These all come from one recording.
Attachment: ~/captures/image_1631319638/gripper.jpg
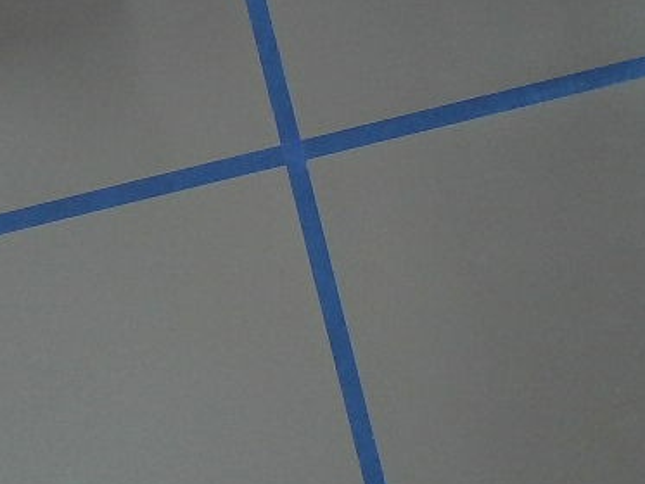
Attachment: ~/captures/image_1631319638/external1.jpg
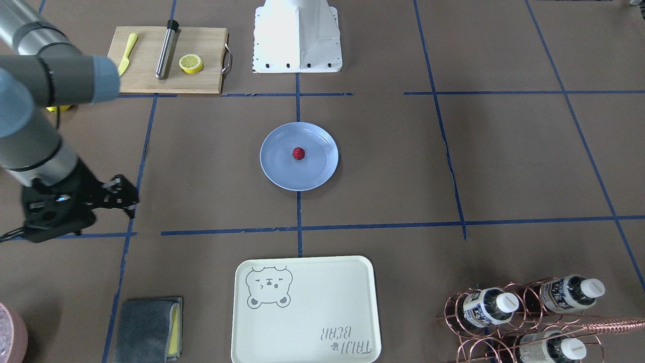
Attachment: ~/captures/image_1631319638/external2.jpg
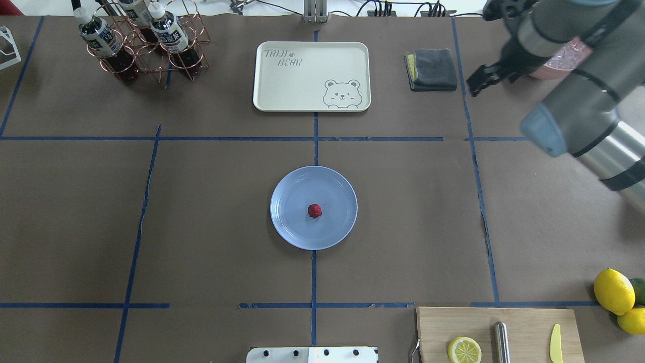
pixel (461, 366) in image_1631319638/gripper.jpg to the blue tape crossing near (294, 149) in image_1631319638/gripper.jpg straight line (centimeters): 13
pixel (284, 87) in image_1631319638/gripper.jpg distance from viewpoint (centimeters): 38
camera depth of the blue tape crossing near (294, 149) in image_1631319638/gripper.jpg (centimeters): 39
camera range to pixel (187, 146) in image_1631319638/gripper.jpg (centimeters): 38
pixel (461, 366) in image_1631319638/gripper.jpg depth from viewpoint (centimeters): 40
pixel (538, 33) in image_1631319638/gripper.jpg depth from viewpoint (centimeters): 39
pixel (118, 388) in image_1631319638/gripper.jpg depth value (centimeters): 39
